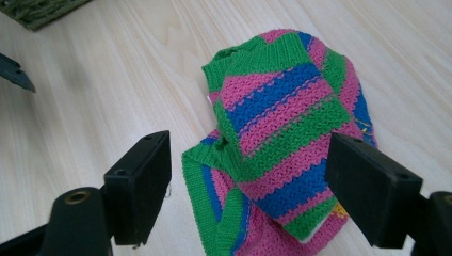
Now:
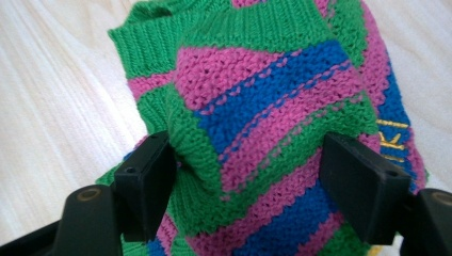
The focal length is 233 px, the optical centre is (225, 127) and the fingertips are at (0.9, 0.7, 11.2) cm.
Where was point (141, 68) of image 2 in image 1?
[216, 86]
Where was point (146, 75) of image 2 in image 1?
[219, 90]
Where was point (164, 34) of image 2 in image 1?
[227, 66]
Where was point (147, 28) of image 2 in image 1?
[219, 63]
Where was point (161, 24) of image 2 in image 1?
[226, 60]
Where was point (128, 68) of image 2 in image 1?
[210, 86]
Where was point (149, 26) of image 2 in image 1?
[220, 62]
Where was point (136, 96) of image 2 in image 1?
[213, 104]
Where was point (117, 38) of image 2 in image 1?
[206, 70]
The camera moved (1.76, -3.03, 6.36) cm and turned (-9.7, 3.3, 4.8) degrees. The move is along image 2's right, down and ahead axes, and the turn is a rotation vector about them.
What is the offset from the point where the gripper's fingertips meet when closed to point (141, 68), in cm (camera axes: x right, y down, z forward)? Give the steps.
Match in image 1: (216, 86)
Lens distortion: small
Without the rotation = (216, 86) rotated by (9.7, -3.3, -4.8) degrees = (196, 45)
Parallax in x = 196 − 141 = 55 px
Pixels from centre = 196 − 225 = -29 px
Depth = (focal length × move right − pixels from centre × move ahead) ÷ parallax = (233 × 1.76 − (-29) × 6.36) ÷ 55 = (410.08 − (-184.44)) ÷ 55 = 594.52 ÷ 55 = 10.8 cm
Right of the camera = (x − centre x) × depth ÷ focal length = (141 − 225) × 10.8 ÷ 233 = -3.9 cm
Down from the camera = (y − centre y) × depth ÷ focal length = (68 − 127) × 10.8 ÷ 233 = -2.7 cm
Offset = (right, down, depth) − fingertips = (-3.9, -2.7, 10.8) − (0.9, 0.7, 11.2) = (-4.8, -3.4, -0.4) cm
Would the fingertips close on that exact spot? no
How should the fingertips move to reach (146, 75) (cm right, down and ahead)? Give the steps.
Match in image 1: (219, 90)
Lens distortion: small
Without the rotation = (219, 90) rotated by (9.7, -3.3, -4.8) degrees = (200, 49)
Parallax in x = 200 − 146 = 54 px
Pixels from centre = 200 − 225 = -25 px
Depth = (focal length × move right − pixels from centre × move ahead) ÷ parallax = (233 × 1.76 − (-25) × 6.36) ÷ 54 = (410.08 − (-159)) ÷ 54 = 569.08 ÷ 54 = 10.5 cm
Right of the camera = (x − centre x) × depth ÷ focal length = (146 − 225) × 10.5 ÷ 233 = -3.6 cm
Down from the camera = (y − centre y) × depth ÷ focal length = (75 − 127) × 10.5 ÷ 233 = -2.3 cm
Offset = (right, down, depth) − fingertips = (-3.6, -2.3, 10.5) − (0.9, 0.7, 11.2) = (-4.5, -3.0, -0.7) cm
Would the fingertips close on that exact spot? no
